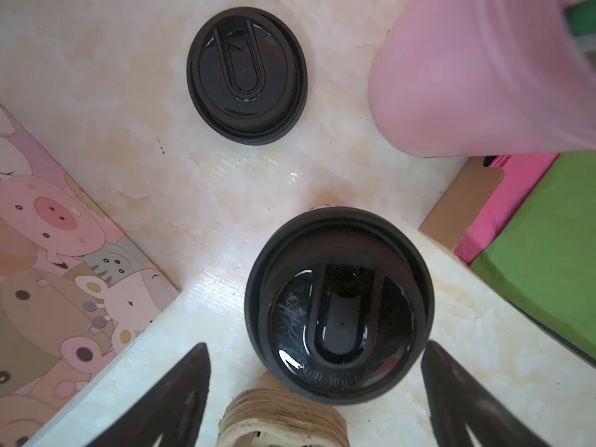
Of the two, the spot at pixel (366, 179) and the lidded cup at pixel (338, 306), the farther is the spot at pixel (366, 179).
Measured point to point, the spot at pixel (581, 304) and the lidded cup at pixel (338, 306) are 21.7 centimeters apart.
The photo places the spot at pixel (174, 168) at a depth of 22.0 centimeters.
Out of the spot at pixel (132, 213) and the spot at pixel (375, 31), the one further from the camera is the spot at pixel (132, 213).
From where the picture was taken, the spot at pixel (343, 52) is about 19.5 centimeters away.
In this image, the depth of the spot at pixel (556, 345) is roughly 23.9 centimeters.
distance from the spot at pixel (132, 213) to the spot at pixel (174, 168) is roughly 5.5 centimeters
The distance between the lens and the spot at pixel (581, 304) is 18.0 centimeters.
